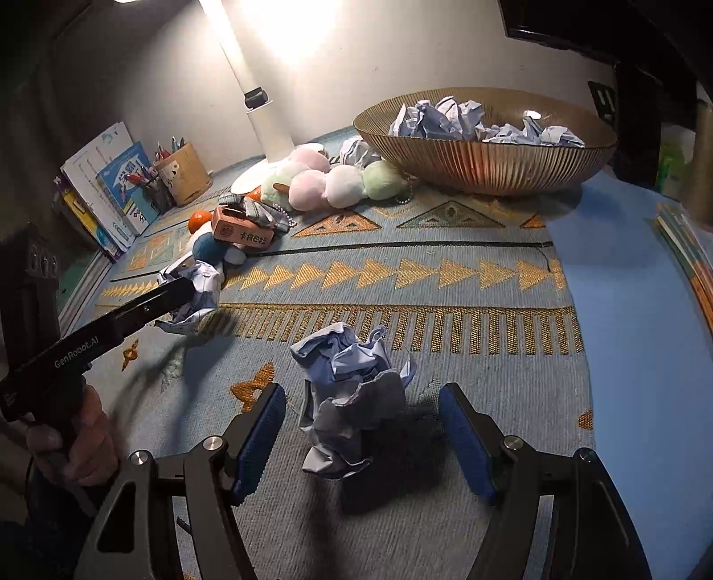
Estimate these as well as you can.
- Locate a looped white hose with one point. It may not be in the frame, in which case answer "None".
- None
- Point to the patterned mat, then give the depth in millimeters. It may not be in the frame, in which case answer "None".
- x=446, y=321, 150 mm
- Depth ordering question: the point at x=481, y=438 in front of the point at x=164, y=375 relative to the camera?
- Yes
